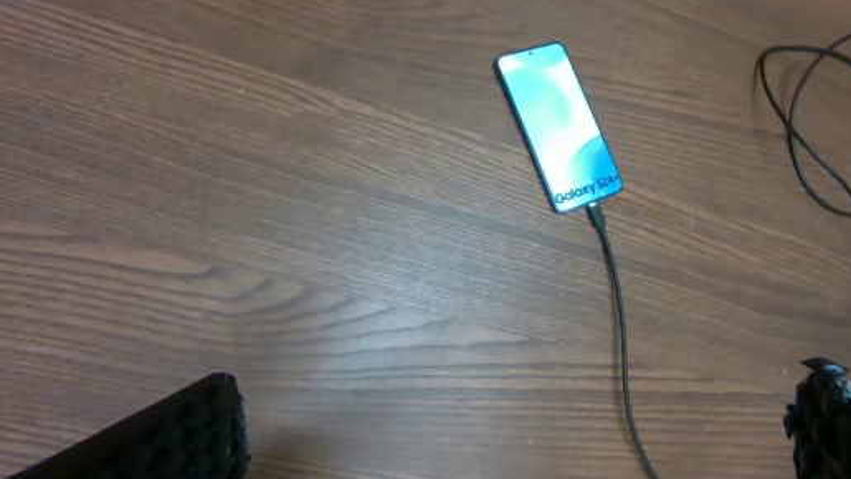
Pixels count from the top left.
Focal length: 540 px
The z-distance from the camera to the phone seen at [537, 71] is 50.3 cm.
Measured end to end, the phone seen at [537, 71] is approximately 15.5 cm.
